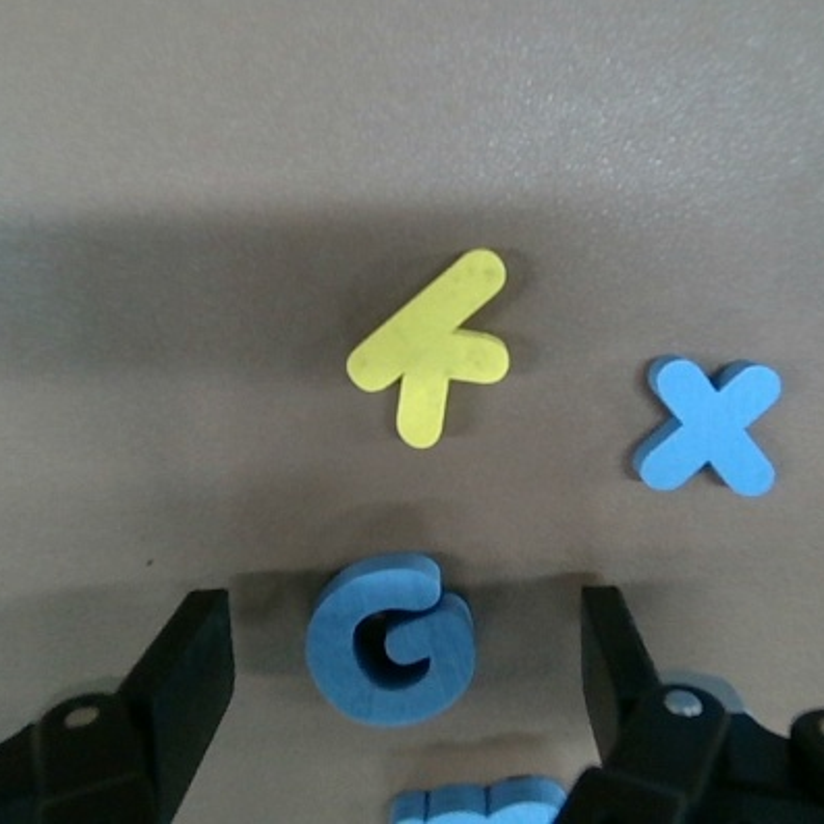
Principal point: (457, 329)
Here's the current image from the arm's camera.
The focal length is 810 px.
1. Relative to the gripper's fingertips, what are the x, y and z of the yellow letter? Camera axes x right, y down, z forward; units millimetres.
(7, -56, -23)
